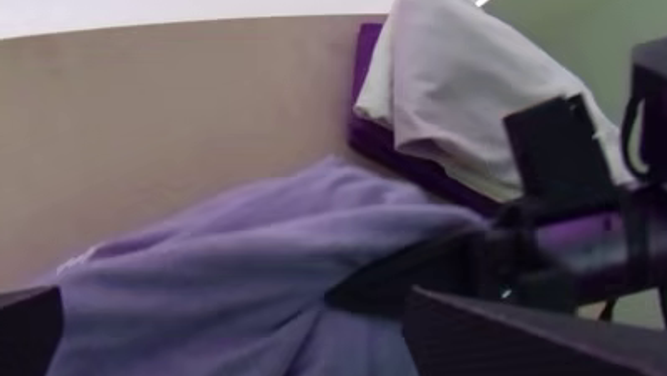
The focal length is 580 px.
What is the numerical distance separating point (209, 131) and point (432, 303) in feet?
1.17

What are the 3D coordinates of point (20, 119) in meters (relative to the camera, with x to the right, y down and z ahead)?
(-0.206, -0.045, 0.340)

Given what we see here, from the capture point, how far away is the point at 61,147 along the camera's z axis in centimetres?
35.2

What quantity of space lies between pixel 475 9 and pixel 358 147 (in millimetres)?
179

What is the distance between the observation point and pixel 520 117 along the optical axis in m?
0.26

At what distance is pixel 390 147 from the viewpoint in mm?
519

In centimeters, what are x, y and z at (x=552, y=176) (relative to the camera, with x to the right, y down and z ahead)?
(10.2, -0.4, 25.5)

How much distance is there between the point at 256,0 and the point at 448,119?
223 millimetres

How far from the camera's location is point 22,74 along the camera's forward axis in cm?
35.1

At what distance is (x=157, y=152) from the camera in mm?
400

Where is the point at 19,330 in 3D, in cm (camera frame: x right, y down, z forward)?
(-4.9, 2.4, 8.1)

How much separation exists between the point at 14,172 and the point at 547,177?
1.012 ft

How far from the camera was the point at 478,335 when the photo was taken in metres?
0.09

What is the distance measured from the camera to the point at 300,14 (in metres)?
0.58

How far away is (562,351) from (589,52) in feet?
6.63

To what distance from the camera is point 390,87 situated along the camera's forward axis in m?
0.50

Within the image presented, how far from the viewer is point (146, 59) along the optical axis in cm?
42.3

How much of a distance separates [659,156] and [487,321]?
0.637ft
